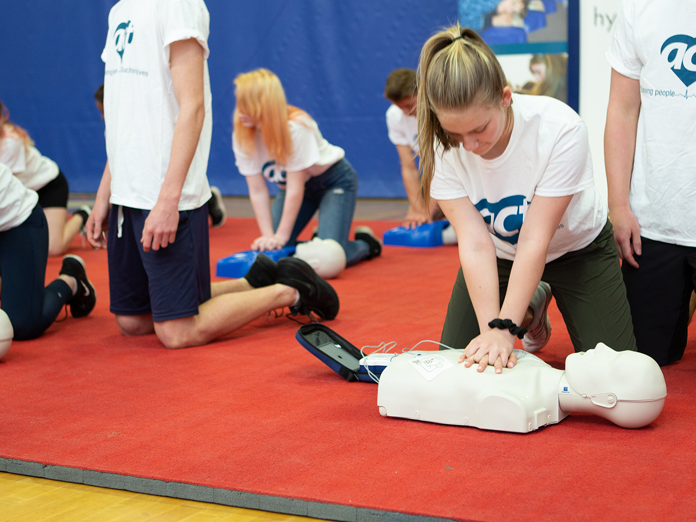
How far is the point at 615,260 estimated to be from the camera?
218 centimetres

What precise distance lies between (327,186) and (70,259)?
1.42 metres

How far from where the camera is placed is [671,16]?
86.3 inches

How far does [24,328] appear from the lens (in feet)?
9.30

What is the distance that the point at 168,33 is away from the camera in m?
2.51

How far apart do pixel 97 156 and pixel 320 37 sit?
8.15 ft

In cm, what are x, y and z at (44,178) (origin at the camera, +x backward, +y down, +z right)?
(-459, -43, -156)

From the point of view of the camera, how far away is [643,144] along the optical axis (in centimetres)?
229

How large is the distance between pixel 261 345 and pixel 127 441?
875mm

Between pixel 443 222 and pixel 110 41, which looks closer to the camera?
pixel 110 41

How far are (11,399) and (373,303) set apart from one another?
1.43 metres

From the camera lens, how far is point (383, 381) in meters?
1.93

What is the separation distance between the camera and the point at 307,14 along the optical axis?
287 inches

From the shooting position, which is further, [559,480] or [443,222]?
[443,222]

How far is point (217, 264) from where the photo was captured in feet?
13.6

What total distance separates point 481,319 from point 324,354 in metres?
0.50

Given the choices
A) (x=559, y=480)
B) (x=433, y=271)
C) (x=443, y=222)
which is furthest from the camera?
(x=443, y=222)

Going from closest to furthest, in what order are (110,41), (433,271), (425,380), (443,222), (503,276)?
(425,380) → (503,276) → (110,41) → (433,271) → (443,222)

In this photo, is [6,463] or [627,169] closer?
[6,463]

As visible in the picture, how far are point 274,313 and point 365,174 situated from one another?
14.3 ft

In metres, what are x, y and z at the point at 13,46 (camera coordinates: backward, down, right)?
(-8.56, -2.07, -3.22)

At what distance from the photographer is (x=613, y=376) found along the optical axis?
1772 mm

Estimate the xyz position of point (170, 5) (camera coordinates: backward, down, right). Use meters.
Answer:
(-2.51, -0.72, -0.50)
